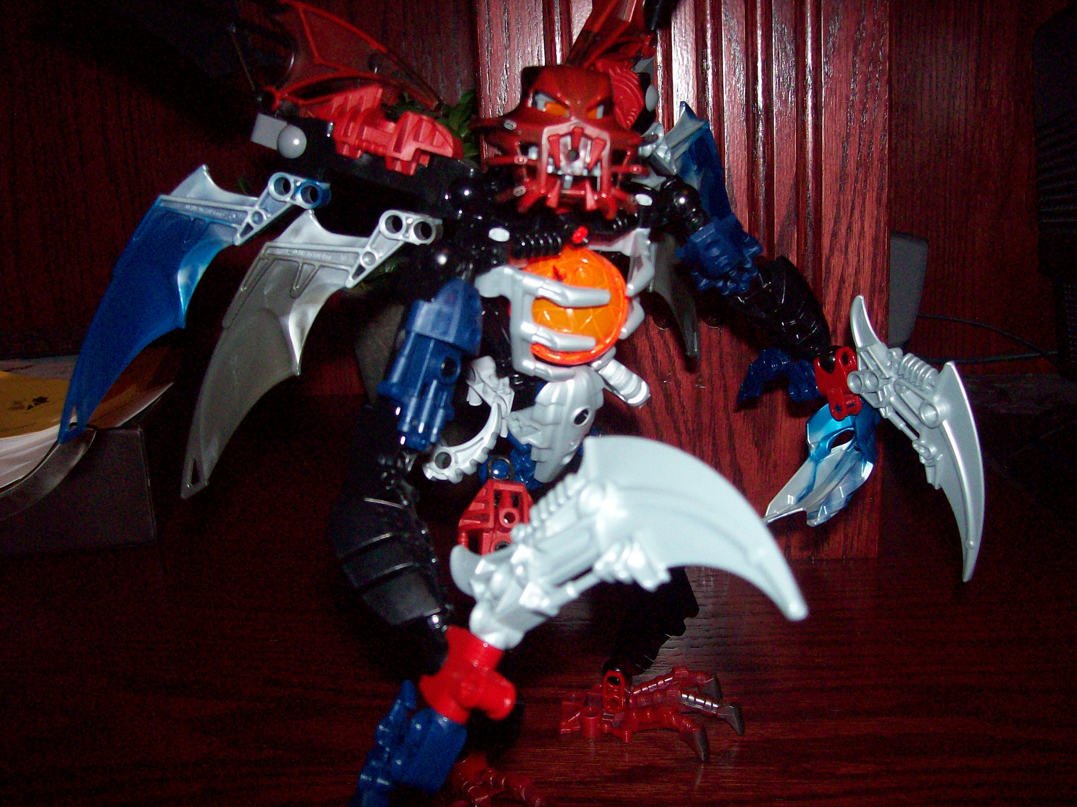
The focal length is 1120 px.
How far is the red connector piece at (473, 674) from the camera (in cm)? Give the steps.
Edge pixels: (422, 676), (503, 719)
True size ≈ 1.9 cm
Apparent size = √((503 - 422)² + (719 - 676)²) = 92 px
Depth = focal length · true size / apparent size = 1120 · 1.9 / 92 = 23.1 cm
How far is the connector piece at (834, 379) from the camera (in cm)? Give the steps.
Edge pixels: (837, 349), (844, 418)
True size ≈ 2.2 cm
Apparent size = √((844 - 837)² + (418 - 349)²) = 69 px
Depth = focal length · true size / apparent size = 1120 · 2.2 / 69 = 35.7 cm
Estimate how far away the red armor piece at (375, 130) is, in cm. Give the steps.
Edge pixels: (307, 114), (461, 157)
True size ≈ 4.6 cm
Apparent size = √((461 - 307)² + (157 - 114)²) = 160 px
Depth = focal length · true size / apparent size = 1120 · 4.6 / 160 = 32.2 cm
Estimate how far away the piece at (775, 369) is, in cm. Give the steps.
Edge pixels: (737, 396), (821, 395)
True size ≈ 2.8 cm
Apparent size = √((821 - 737)² + (396 - 395)²) = 84 px
Depth = focal length · true size / apparent size = 1120 · 2.8 / 84 = 37.3 cm
